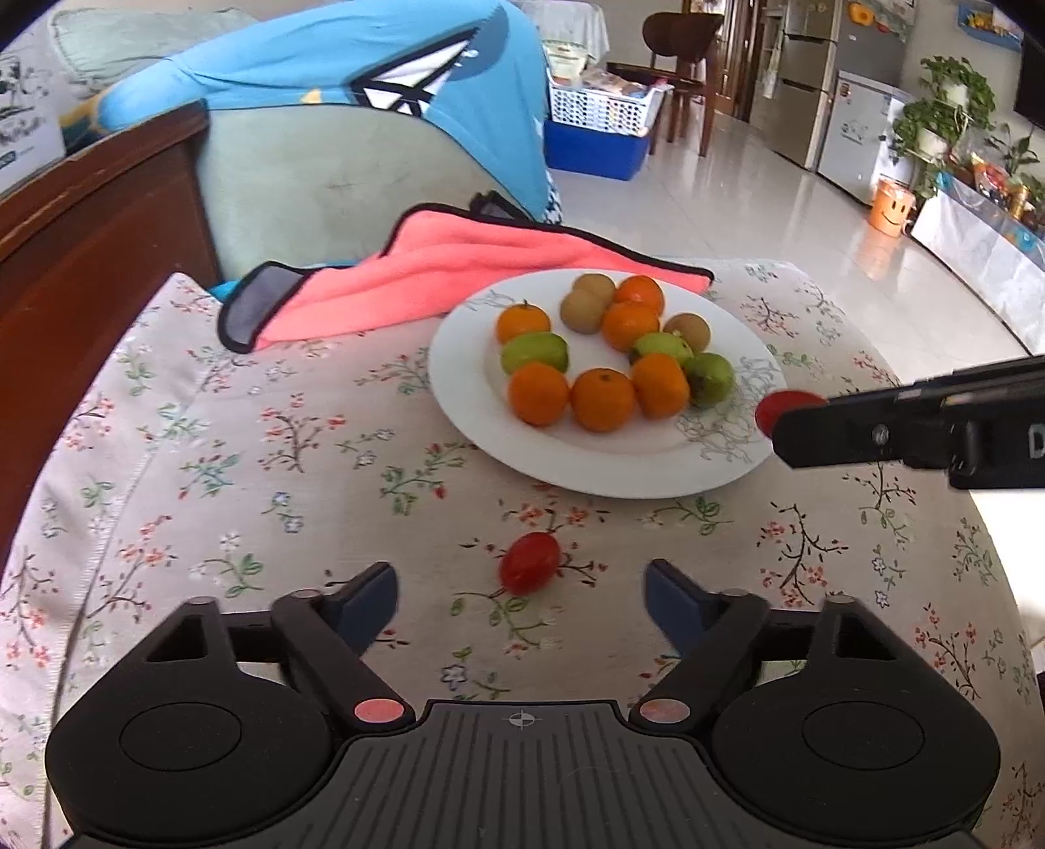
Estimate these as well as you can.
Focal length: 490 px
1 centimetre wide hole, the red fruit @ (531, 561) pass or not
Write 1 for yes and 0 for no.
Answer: 0
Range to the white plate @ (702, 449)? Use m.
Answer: 0.225
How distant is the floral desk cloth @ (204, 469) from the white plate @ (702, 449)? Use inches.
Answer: 10.1
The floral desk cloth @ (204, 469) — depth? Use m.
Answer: 0.221
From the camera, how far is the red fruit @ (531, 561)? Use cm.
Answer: 17.8
